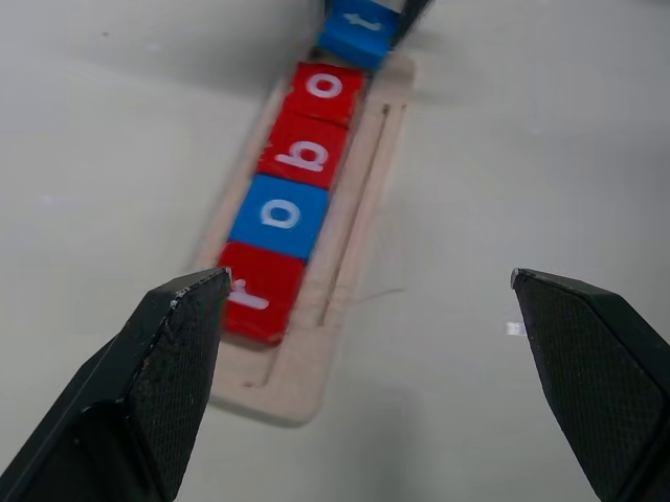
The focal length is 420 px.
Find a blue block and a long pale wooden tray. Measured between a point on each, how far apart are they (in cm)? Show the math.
Blue block: at (283, 213), depth: about 15.8 cm
Long pale wooden tray: at (270, 384), depth: about 13.6 cm
Offset across the image: about 5.8 cm
Depth offset = 15.8 - 13.6 = 2.2 cm
Total distance = sqrt(offset across the image^2 + depth offset^2) = sqrt(5.8^2 + 2.2^2) = 6.2 cm
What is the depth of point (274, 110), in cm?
18.2
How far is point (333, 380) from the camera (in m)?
0.138
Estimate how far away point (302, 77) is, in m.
0.184
